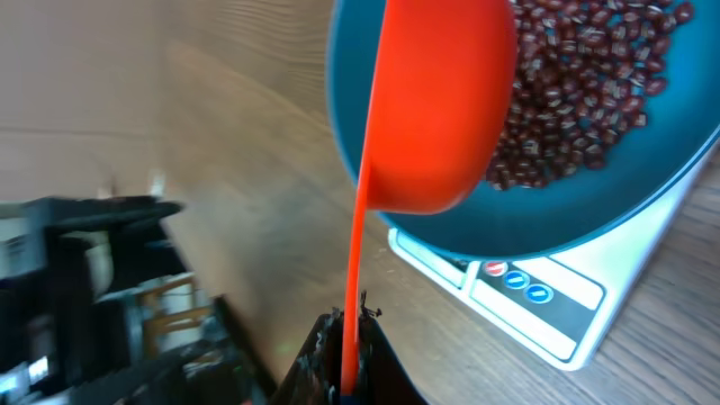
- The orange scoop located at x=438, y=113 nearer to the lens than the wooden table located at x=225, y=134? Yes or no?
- Yes
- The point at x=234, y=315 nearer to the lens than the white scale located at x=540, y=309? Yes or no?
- No
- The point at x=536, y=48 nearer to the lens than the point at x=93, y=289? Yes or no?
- Yes
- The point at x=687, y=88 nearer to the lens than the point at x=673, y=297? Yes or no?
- Yes
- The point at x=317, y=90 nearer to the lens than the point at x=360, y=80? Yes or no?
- No
